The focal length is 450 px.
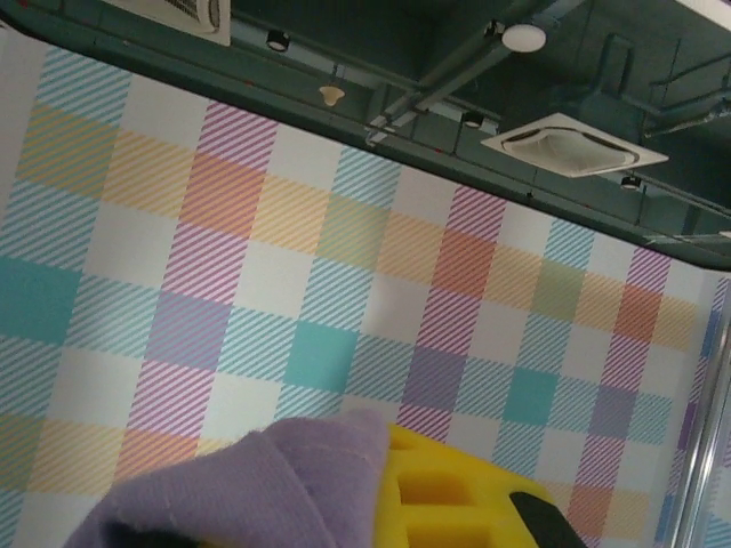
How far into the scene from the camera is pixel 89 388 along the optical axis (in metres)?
0.53

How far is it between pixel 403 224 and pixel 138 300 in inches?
13.94

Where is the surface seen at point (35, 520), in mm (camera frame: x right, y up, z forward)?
(-378, -286, 520)

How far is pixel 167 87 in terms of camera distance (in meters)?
0.53

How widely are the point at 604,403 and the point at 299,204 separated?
60.6 cm

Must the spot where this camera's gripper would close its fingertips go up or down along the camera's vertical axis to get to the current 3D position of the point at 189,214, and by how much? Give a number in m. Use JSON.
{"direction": "up", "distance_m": 0.110}

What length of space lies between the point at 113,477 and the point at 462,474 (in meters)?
0.61

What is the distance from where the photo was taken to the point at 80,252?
0.51 metres

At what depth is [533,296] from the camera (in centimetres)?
69.7

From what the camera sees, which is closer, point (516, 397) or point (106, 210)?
point (106, 210)

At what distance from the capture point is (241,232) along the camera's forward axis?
0.56 metres

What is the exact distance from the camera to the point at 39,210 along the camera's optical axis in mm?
500

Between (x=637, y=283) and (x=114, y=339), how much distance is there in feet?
2.62

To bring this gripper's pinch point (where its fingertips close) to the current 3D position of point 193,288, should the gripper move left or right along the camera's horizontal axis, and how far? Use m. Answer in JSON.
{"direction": "left", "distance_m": 0.205}

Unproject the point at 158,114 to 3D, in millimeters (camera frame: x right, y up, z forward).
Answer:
(-238, 191, 528)

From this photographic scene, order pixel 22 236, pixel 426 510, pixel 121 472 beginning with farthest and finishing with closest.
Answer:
pixel 121 472, pixel 22 236, pixel 426 510

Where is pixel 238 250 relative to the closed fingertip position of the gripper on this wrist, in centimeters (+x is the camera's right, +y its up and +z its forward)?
(-15.3, 6.7, 47.2)

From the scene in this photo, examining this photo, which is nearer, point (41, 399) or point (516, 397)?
point (41, 399)

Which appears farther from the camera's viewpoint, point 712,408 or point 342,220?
point 712,408

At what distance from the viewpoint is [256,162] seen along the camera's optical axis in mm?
564

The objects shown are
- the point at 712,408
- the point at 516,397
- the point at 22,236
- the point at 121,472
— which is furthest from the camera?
the point at 712,408

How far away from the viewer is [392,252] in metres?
0.62

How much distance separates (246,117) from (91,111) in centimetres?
17.2

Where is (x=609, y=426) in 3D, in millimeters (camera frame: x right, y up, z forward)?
(429, -258, 761)

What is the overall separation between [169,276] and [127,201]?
100mm

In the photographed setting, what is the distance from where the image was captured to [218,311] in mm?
564

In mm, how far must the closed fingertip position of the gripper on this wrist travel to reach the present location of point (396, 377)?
561
